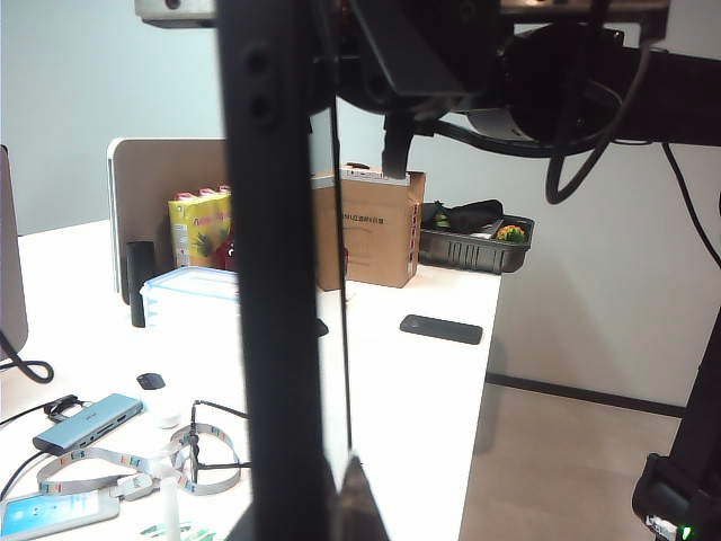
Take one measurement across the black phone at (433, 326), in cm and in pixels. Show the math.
Actual size ~ 16.4 cm
Edge pixels: (403, 321), (481, 336)
Size in pixels = sqrt((481 - 403)**2 + (336 - 321)**2) = 79 px
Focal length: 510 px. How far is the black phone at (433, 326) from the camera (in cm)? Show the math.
Depth = focal length * actual size / size in pixels = 510 * 16.4 / 79 = 105.9 cm
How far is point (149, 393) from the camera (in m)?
0.704
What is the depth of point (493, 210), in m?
1.841
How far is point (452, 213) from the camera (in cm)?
171.3
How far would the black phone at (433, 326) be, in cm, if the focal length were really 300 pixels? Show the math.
Depth = focal length * actual size / size in pixels = 300 * 16.4 / 79 = 62.3 cm
